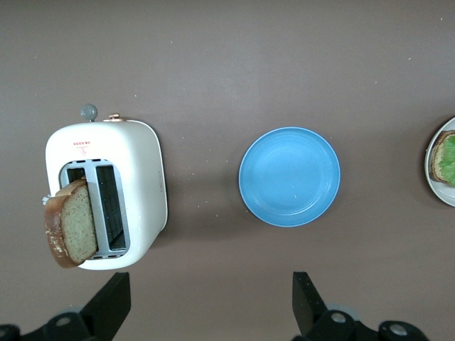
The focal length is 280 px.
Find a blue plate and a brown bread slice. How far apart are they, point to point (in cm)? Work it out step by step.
Blue plate: at (289, 168), depth: about 55.0 cm
Brown bread slice: at (68, 218), depth: about 34.6 cm
Difference across the image: about 33.0 cm
Depth difference = 55.0 - 34.6 = 20.4 cm
Distance = sqrt(difference across the image^2 + depth difference^2) = sqrt(33.0^2 + 20.4^2) = 38.8 cm
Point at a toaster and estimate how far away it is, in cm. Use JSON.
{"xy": [114, 152], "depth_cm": 38.6}
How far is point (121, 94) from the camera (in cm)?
52.7
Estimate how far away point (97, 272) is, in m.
0.590
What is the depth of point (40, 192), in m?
0.558
